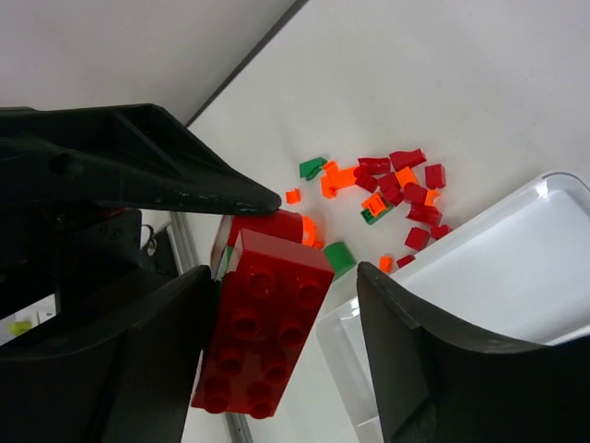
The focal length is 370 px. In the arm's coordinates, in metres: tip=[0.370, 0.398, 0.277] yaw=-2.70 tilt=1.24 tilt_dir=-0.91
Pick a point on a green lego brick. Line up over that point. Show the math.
Green lego brick: pixel (338, 256)
Where the gripper would land: (284, 271)
Error right in the image ≈ -0.090 m, after correcting for the viewing angle (in raw pixels, the point is right of the landing spot)
Error up in the image ≈ 0.058 m
Image right, in the arm's axes = (cos(yaw), sin(yaw)) = (cos(-2.70), sin(-2.70)) = (-0.904, -0.427)
Image up, in the arm's axes = (-sin(yaw), cos(yaw)) = (0.427, -0.904)
Move = error right × image right + error up × image up = -0.090 × (-0.904, -0.427) + 0.058 × (0.427, -0.904) = (0.106, -0.014) m
Target = tip + move = (0.370, 0.398) + (0.106, -0.014) = (0.476, 0.384) m
Distance to move = √(0.106² + (-0.014)²) = 0.107 m
Already lined up (within 0.02 m)? 0.107 ≥ 0.02, so no
